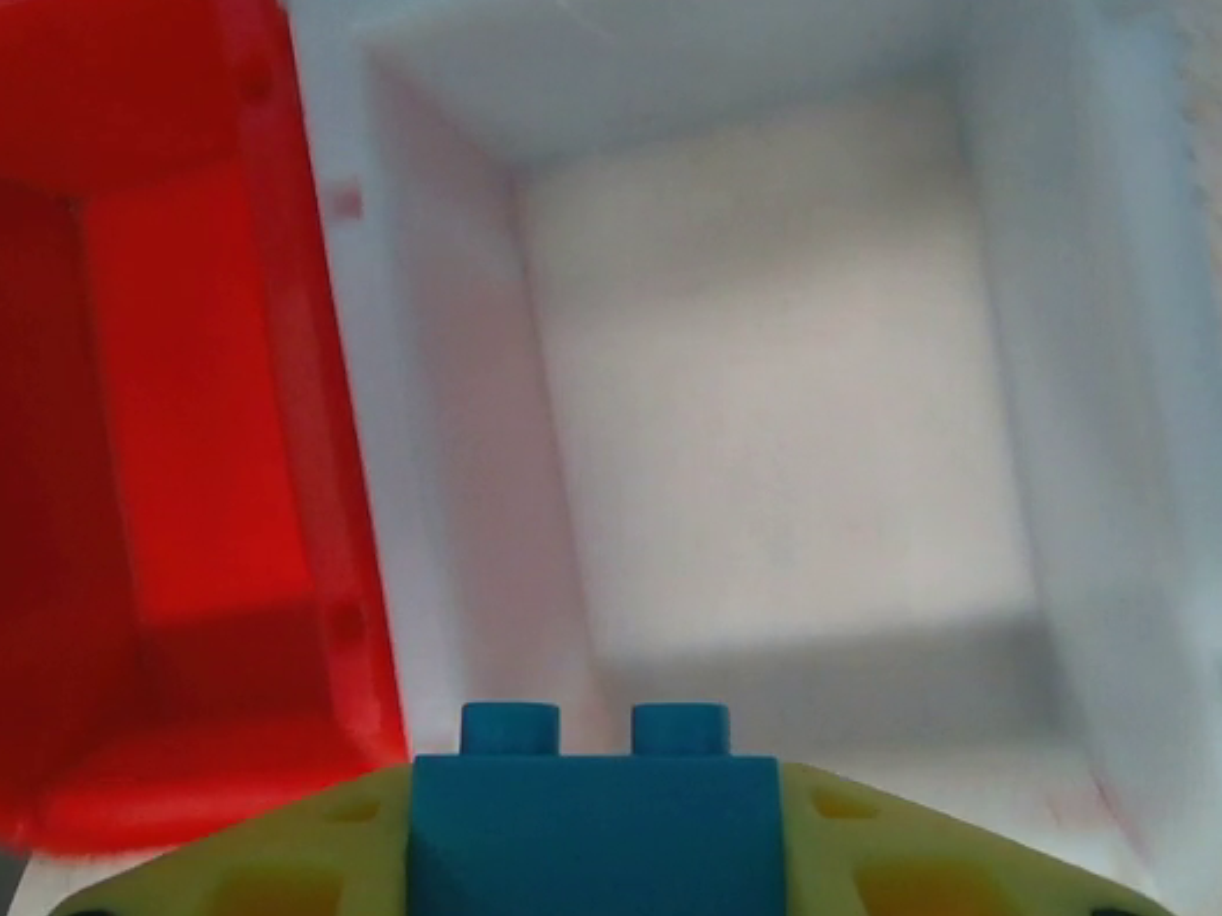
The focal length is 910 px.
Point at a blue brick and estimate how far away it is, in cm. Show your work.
Location: (592, 859)
Edge pixels: (409, 864), (782, 864)
Size in the image = 782 − 409 = 373 px
Real size ≈ 2.8 cm
Distance = focal length × real size / size in the image = 910 × 2.8 / 373 = 6.8 cm
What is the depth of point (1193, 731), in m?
0.119
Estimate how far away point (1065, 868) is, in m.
0.068
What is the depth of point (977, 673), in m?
0.194
